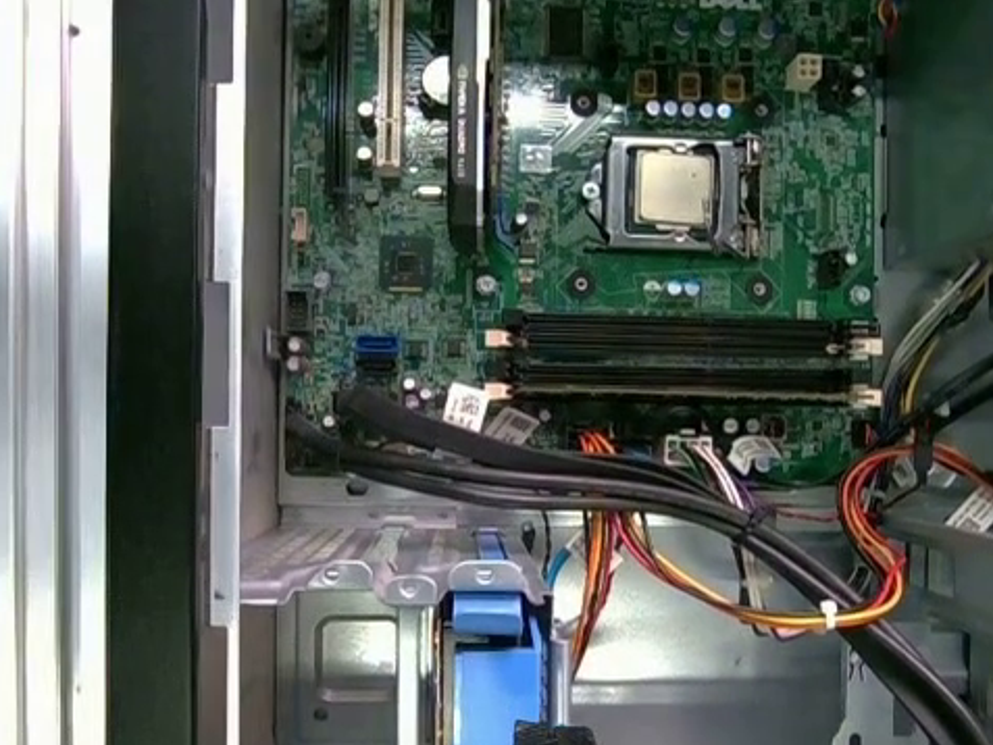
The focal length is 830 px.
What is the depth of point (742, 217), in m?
0.339
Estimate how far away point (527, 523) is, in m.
0.347
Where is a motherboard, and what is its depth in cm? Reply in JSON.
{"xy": [581, 144], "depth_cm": 33.9}
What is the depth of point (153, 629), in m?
0.175
